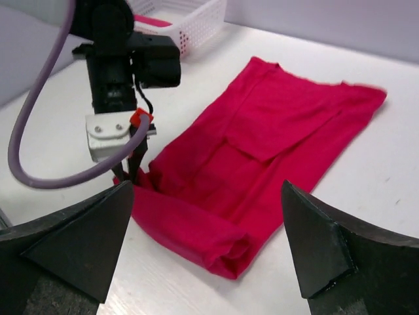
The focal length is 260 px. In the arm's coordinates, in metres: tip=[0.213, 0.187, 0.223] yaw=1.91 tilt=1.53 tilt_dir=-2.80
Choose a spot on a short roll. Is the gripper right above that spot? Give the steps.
Short roll: pixel (196, 226)
Going straight down, the gripper lands at: (239, 275)
Error right in the picture ≈ -0.047 m
Error up in the picture ≈ 0.048 m
Picture right, in the arm's axes = (cos(yaw), sin(yaw)) = (cos(1.91), sin(1.91)) = (-0.333, 0.943)
Picture up, in the arm's axes = (-sin(yaw), cos(yaw)) = (-0.943, -0.333)
Move = error right · picture right + error up · picture up = -0.047 · (-0.333, 0.943) + 0.048 · (-0.943, -0.333) = (-0.030, -0.060) m
Target = tip + move = (0.213, 0.187) + (-0.030, -0.060) = (0.183, 0.127) m
Length of the move = √((-0.030)² + (-0.060)²) = 0.067 m
Lined up (within 0.02 m)? 0.067 ≥ 0.02, so no
